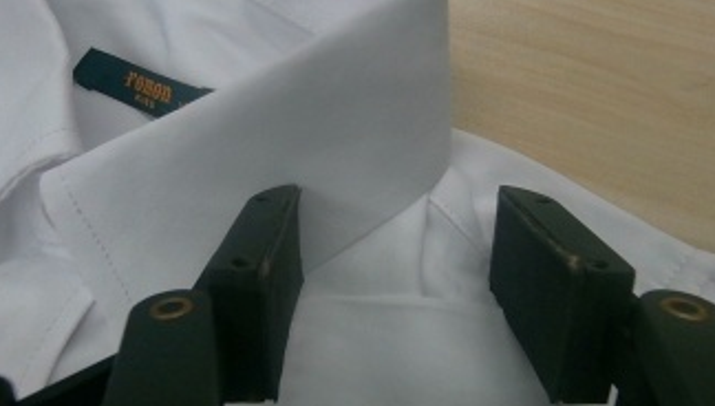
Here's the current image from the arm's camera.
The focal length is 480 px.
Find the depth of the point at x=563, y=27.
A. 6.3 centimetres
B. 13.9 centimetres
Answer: B. 13.9 centimetres
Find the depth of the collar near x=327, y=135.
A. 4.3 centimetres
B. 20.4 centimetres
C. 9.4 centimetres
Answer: C. 9.4 centimetres
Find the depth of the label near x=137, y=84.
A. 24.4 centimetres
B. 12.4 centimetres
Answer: B. 12.4 centimetres
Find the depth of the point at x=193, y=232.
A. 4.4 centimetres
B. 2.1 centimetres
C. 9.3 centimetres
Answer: C. 9.3 centimetres
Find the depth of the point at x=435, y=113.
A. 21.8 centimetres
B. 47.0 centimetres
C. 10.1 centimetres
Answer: C. 10.1 centimetres
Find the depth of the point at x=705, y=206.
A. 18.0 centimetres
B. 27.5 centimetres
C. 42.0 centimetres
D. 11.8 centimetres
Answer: D. 11.8 centimetres
